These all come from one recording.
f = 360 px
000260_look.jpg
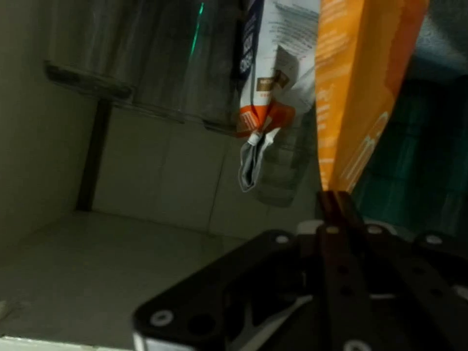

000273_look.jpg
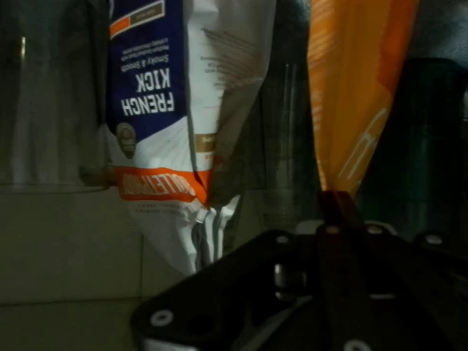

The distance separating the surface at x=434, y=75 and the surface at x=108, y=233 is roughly 15.5 inches.
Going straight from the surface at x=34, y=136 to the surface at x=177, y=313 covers 7.3 inches.
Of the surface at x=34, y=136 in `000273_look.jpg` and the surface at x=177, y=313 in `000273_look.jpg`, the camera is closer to the surface at x=177, y=313 in `000273_look.jpg`.
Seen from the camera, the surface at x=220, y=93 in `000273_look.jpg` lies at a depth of 7.4 inches.
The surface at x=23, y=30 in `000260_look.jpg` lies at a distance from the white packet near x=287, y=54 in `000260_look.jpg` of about 7.8 inches.
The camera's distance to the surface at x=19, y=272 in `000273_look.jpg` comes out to 16.3 inches.
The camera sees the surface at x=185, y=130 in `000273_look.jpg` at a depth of 7.6 inches.
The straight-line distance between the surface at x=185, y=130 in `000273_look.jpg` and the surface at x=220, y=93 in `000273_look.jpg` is 1.1 inches.
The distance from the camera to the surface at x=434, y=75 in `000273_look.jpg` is 13.4 inches.
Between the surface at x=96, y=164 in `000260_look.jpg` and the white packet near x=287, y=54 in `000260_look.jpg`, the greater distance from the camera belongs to the surface at x=96, y=164 in `000260_look.jpg`.
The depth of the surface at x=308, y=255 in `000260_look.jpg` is 4.7 inches.
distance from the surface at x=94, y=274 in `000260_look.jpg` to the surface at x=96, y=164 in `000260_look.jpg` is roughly 8.6 inches
